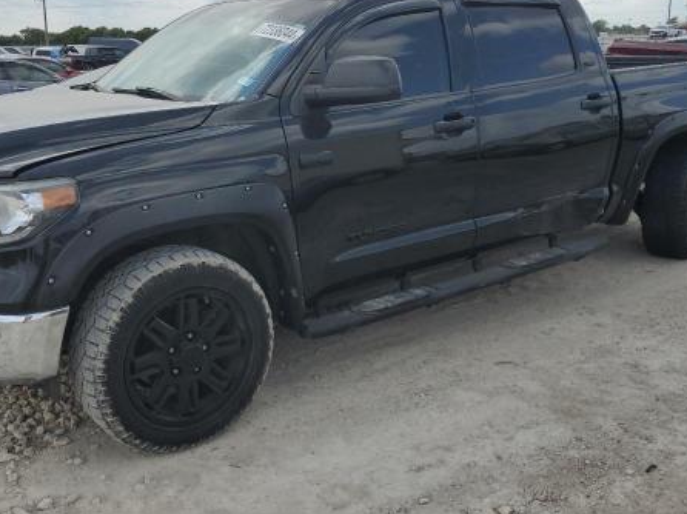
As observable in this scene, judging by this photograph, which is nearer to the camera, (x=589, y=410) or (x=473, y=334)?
(x=589, y=410)

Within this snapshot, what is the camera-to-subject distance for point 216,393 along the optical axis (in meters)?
3.25

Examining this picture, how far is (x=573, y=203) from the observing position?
472 cm

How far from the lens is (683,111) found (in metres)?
5.27

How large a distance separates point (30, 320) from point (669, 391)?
114 inches

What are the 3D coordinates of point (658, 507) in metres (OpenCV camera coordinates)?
(1.13, 0.90, 2.92)

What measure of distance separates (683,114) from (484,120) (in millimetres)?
1959

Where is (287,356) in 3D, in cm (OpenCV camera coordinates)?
(-30, 53, 422)

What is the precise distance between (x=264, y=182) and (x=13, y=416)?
1544mm

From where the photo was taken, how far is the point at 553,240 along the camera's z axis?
15.5ft

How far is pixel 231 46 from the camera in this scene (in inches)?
146

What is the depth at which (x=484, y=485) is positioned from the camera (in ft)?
9.99

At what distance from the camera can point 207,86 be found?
3.52 metres

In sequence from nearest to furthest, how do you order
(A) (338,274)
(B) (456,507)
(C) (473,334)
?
1. (B) (456,507)
2. (A) (338,274)
3. (C) (473,334)

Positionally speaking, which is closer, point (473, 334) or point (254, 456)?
point (254, 456)

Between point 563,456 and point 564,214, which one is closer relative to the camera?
point 563,456

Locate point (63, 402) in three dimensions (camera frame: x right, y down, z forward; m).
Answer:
(-1.28, 0.66, 3.60)

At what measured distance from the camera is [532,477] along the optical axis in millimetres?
3092

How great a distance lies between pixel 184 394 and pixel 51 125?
1166mm

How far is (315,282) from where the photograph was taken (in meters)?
3.55

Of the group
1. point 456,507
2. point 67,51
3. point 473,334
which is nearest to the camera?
point 456,507

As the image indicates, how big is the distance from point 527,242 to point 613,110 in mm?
1003

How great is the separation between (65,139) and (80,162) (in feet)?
0.44
